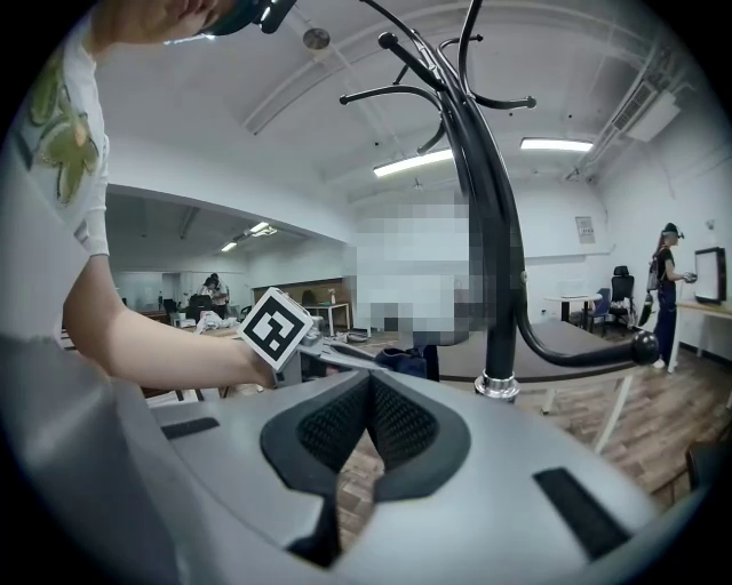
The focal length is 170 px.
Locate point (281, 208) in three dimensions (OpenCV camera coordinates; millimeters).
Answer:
(-1404, -1265, 2438)

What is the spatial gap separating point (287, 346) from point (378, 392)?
4.53 inches

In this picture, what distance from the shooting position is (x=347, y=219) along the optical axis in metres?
3.854

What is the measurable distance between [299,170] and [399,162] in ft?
5.864

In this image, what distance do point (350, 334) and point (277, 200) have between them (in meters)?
2.793

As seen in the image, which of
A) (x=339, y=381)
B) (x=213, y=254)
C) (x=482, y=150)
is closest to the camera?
(x=339, y=381)

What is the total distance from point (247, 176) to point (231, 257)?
4267mm

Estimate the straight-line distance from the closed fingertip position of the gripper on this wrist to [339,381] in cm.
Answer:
2.1

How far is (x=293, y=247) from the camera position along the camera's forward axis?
16.145ft

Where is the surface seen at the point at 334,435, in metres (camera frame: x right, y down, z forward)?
(-0.018, 0.074, 0.069)

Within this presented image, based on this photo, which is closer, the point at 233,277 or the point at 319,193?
the point at 319,193

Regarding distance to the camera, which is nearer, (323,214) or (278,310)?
(278,310)

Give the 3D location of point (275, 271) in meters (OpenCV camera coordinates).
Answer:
(-3.044, -0.523, 5.117)

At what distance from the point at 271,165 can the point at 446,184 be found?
3.242m

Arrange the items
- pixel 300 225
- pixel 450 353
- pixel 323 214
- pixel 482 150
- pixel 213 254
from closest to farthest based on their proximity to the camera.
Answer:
pixel 482 150 → pixel 450 353 → pixel 300 225 → pixel 323 214 → pixel 213 254

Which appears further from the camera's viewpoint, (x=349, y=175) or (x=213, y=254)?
(x=213, y=254)

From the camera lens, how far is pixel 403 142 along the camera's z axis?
7.182ft

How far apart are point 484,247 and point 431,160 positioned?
267.3 cm

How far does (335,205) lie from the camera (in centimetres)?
350.7

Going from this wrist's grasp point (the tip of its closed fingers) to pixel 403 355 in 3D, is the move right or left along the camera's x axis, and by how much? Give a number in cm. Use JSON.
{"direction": "right", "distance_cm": 5.0}

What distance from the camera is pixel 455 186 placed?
3033 mm

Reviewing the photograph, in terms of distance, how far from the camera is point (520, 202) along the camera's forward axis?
242.3 centimetres

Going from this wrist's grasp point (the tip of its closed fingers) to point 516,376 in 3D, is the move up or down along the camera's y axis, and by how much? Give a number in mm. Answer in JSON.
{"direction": "down", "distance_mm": 263}

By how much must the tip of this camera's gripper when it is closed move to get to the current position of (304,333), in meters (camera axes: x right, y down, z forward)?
(-0.061, -0.006, 0.063)

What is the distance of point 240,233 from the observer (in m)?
4.219

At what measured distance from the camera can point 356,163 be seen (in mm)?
2775

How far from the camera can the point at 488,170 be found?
0.478 ft
